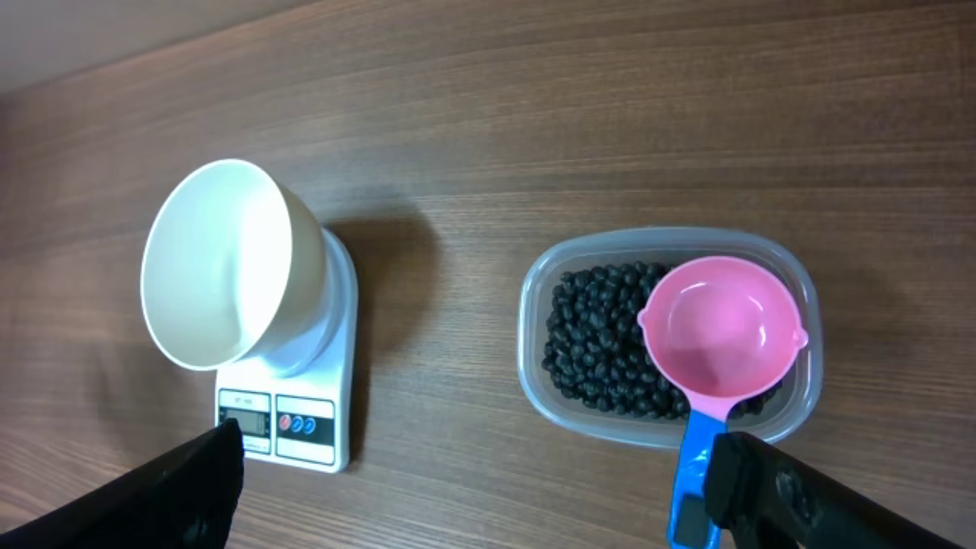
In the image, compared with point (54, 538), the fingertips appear higher.
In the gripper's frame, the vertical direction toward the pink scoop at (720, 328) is down.
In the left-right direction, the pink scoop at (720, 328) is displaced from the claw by 13.2 cm to the right.
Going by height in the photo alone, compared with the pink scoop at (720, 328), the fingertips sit lower.
